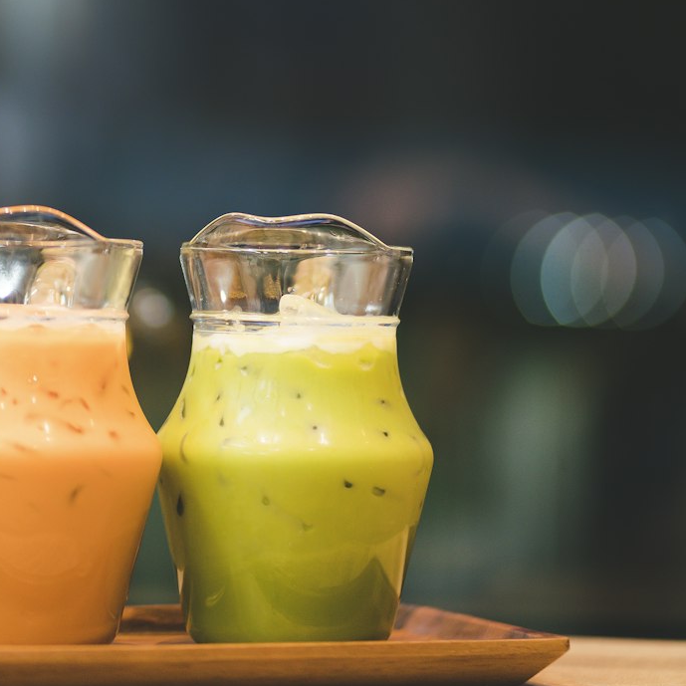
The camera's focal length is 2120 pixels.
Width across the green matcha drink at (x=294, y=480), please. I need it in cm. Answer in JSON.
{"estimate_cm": 8.6}
